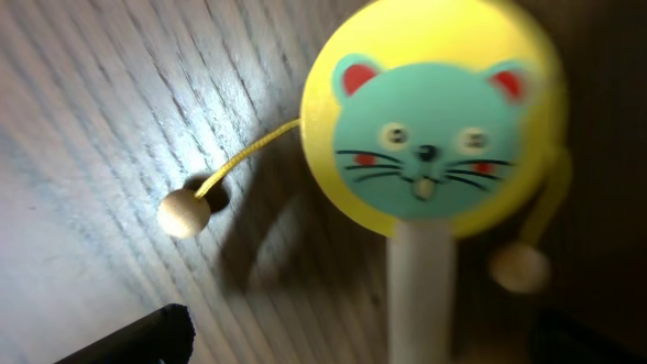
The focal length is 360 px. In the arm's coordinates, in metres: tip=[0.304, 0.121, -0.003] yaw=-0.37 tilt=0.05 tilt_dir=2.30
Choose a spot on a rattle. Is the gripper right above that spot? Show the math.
Rattle: at (434, 109)
Spot straight below the gripper: (352, 300)
Gap right in the image ~ 0.017 m
Gap up in the image ~ 0.057 m
Image right, in the arm's axes = (cos(yaw), sin(yaw)) = (cos(-0.37), sin(-0.37)) = (0.932, -0.362)
Image up, in the arm's axes = (-sin(yaw), cos(yaw)) = (0.362, 0.932)
Move = gap right * image right + gap up * image up = 0.017 * (0.932, -0.362) + 0.057 * (0.362, 0.932) = (0.036, 0.047) m
Goal = tip + move = (0.304, 0.121) + (0.036, 0.047) = (0.340, 0.168) m
Length of the move = sqrt(0.036**2 + 0.047**2) = 0.059 m
Lined up (within 0.02 m)? 0.059 >= 0.02, so no
